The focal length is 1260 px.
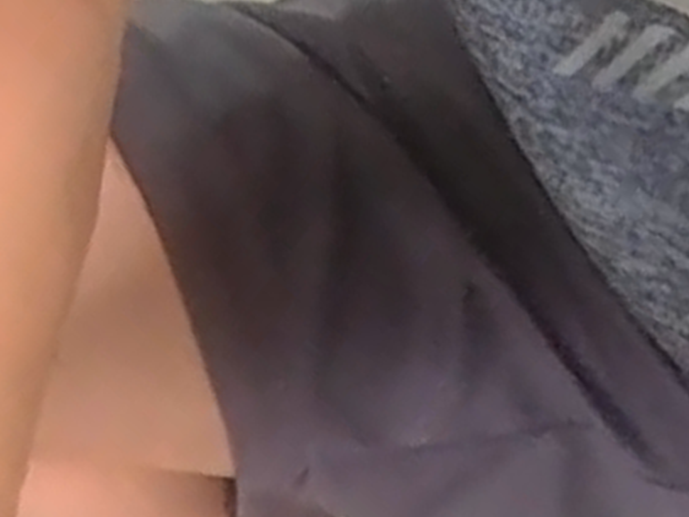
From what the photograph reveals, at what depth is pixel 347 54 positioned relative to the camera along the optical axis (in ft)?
1.419

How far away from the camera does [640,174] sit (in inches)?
11.32

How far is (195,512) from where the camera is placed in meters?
0.522

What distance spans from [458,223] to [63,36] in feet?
0.522

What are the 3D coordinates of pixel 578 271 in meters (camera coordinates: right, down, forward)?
(0.078, 0.004, 0.434)

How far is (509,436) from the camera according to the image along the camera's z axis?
469 mm

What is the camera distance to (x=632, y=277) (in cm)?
29.6

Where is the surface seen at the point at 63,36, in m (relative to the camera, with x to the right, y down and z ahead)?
(-0.076, -0.060, 0.332)

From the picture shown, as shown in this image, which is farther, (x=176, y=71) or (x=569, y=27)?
(x=176, y=71)

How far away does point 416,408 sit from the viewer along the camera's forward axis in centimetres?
45.2

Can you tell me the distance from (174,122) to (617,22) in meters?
0.186

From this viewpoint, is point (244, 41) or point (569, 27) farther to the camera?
point (244, 41)

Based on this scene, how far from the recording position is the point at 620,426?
447mm

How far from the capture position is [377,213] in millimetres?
428

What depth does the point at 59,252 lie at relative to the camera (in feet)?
1.037

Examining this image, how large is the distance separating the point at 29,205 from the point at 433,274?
16.8cm

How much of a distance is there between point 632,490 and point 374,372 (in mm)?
111

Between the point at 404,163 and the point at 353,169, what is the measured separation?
1.8cm

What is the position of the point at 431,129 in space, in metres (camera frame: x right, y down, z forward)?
(0.029, -0.044, 0.434)
